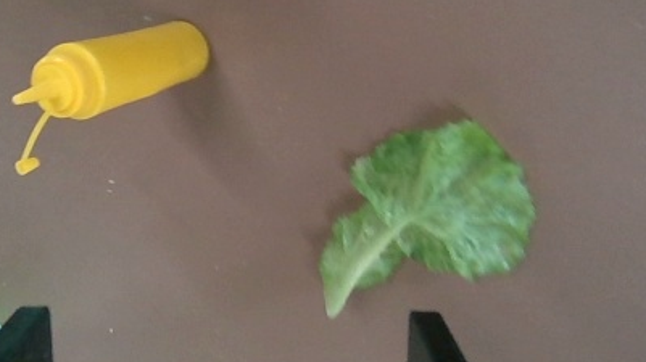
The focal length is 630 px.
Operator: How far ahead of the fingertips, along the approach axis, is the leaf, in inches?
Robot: 10.0 inches along the approach axis.
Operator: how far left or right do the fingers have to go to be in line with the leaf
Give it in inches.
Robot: From here, 5.2 inches right.
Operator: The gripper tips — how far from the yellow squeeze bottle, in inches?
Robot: Estimated at 9.0 inches.
